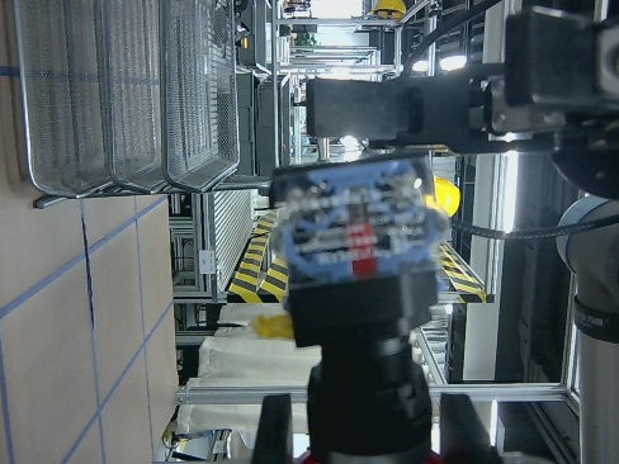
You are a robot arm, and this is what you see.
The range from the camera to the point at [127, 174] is 0.710m.
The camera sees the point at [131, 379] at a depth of 1.034m.
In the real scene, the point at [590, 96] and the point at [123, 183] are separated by 0.622m, point to point.
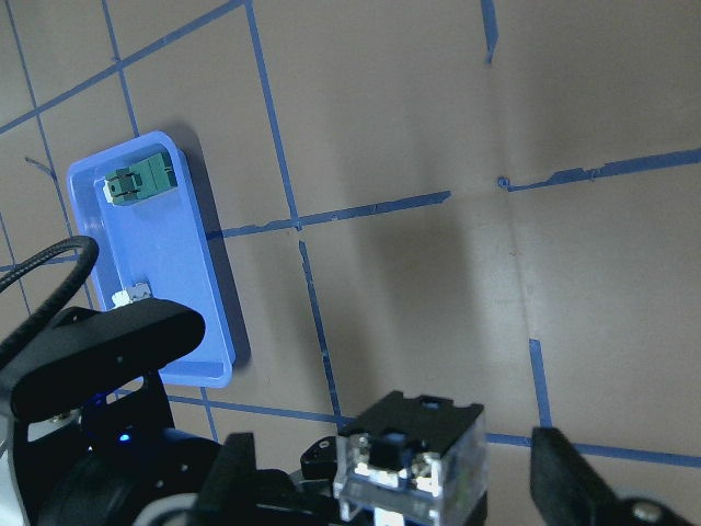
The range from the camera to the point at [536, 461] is 0.143m.
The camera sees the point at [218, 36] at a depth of 0.558m.
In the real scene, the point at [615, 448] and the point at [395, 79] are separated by 0.372m, point to point.
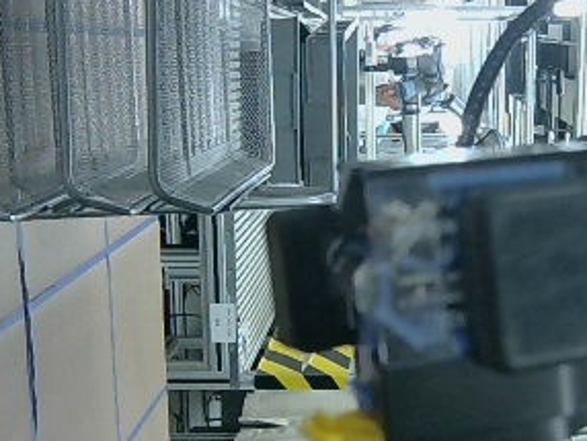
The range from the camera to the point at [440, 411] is 0.120m.
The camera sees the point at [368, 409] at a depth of 0.133m.
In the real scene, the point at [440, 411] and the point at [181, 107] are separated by 0.606m, point to point.
